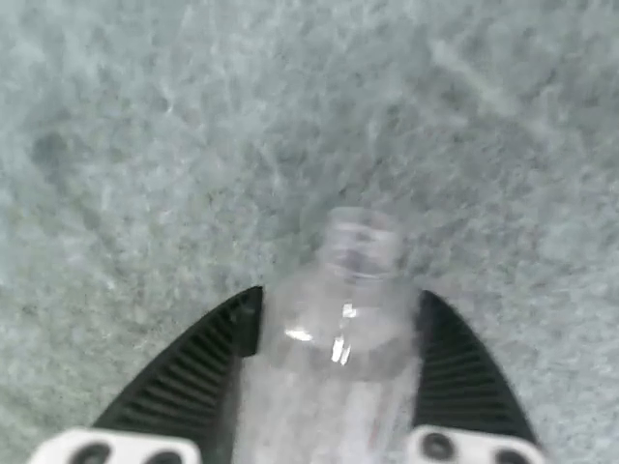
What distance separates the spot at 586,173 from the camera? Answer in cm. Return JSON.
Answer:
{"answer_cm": 12}
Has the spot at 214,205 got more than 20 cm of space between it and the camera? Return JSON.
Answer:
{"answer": false}
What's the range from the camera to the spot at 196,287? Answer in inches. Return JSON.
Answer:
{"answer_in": 5}
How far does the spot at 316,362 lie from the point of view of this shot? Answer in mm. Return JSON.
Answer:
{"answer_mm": 129}
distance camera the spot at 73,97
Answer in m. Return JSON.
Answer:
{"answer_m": 0.11}
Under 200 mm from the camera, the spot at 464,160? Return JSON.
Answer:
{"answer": true}
